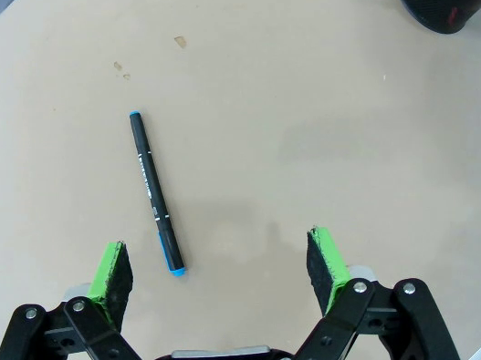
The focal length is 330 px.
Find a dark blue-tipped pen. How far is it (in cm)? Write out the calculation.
Pixel: (156, 190)
Edges: (131, 112), (178, 275)
Size in pixels = √((178 − 131)² + (275 − 112)²) = 170 px
True size ≈ 13.0 cm
Depth = focal length × true size ÷ size in pixels = 330 × 13.0 ÷ 170 = 25.2 cm
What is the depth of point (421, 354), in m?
0.064
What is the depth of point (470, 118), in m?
0.216
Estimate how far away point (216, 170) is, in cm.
24.7
